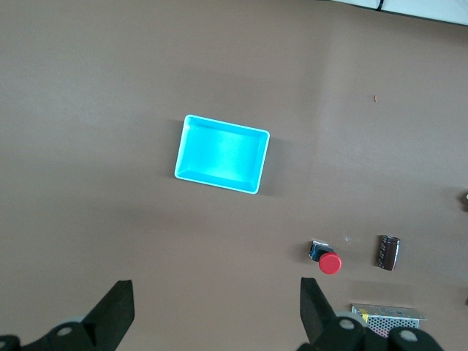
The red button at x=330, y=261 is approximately 38 mm in width.
